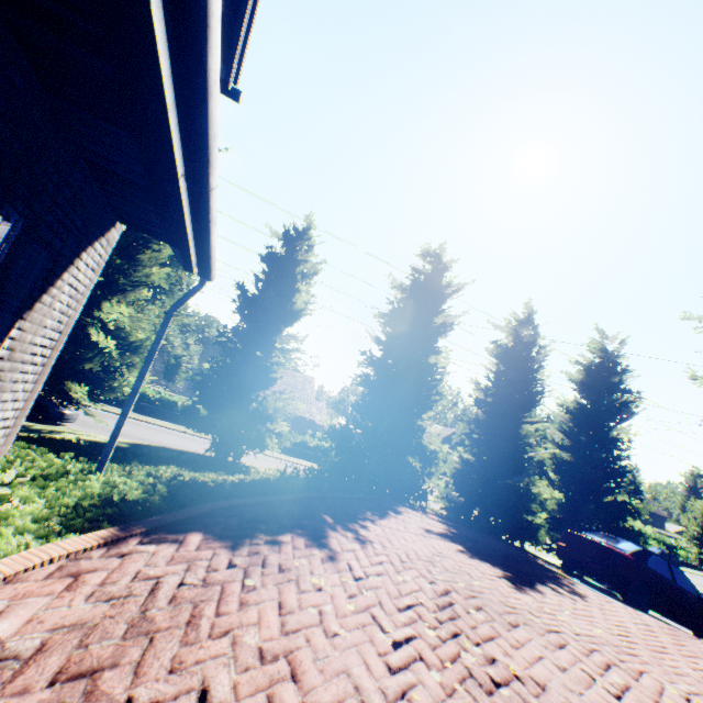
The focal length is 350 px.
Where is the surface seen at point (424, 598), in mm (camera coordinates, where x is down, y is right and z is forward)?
(2753, 815, 3924)

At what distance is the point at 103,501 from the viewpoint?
393 centimetres

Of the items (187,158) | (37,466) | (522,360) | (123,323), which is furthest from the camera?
(522,360)

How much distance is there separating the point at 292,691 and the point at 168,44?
375 centimetres

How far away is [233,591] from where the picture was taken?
9.77ft

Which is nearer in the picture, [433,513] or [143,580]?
[143,580]

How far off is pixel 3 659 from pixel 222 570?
64.5 inches

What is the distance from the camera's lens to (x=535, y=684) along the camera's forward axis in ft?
9.63

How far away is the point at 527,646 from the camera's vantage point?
3533mm

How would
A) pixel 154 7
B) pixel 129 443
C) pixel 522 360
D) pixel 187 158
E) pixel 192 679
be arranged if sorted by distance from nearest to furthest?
pixel 154 7, pixel 192 679, pixel 187 158, pixel 129 443, pixel 522 360

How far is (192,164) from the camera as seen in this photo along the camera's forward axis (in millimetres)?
2750

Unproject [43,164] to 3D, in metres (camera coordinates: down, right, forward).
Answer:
(-1.68, -2.77, 3.16)

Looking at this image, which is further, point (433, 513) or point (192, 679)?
point (433, 513)

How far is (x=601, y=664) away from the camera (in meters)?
3.61

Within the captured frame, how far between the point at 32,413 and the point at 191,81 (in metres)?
16.3

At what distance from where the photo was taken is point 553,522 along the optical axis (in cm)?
1612

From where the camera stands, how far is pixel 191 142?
98.6 inches

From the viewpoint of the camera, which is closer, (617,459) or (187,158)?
(187,158)

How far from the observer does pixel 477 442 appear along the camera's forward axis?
1471cm

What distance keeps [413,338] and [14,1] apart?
12.4 metres

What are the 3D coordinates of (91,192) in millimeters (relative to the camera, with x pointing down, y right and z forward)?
(-1847, -3023, 4090)

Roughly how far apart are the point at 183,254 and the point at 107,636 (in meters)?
4.10

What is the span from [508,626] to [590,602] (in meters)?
3.40
